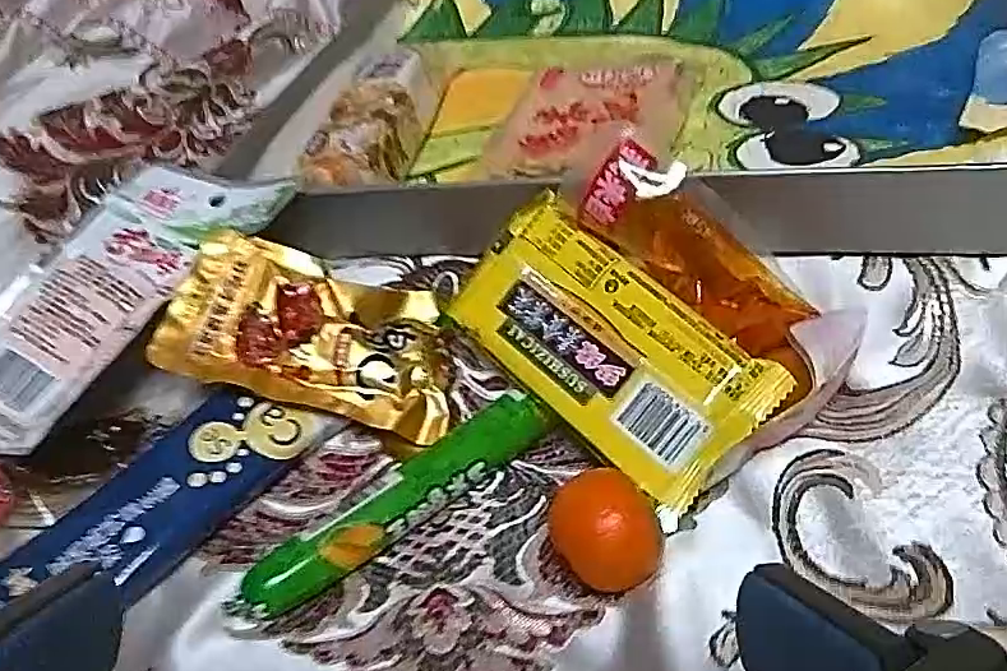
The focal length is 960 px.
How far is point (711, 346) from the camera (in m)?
0.271
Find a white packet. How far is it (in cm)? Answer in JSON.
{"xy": [37, 346], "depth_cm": 35.2}
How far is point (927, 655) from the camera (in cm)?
8.1
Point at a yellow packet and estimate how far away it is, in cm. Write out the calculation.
Location: (577, 323)
Edge pixels: (565, 421), (664, 290)
Size in the image = √((664 − 565)² + (421 − 290)²) = 164 px
Physical size ≈ 5.0 cm
Depth = focal length × physical size / size in the image = 960 × 5.0 / 164 = 29.3 cm
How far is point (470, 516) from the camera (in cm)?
28.8
